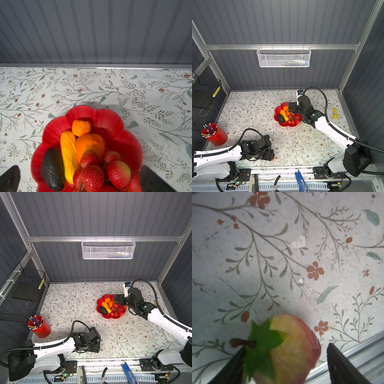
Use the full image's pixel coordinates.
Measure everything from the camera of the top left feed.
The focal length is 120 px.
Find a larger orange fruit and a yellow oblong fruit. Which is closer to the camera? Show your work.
Larger orange fruit: pixel (89, 146), depth: about 26.4 cm
Yellow oblong fruit: pixel (69, 153), depth: about 29.1 cm
Comparison: 26.4 < 29.1
Closer to the camera: larger orange fruit
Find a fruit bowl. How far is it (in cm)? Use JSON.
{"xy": [109, 118], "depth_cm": 31.8}
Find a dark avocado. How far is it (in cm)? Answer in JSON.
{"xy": [52, 170], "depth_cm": 26.4}
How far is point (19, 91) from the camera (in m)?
0.506
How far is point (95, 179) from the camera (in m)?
0.186
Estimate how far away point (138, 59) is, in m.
0.452
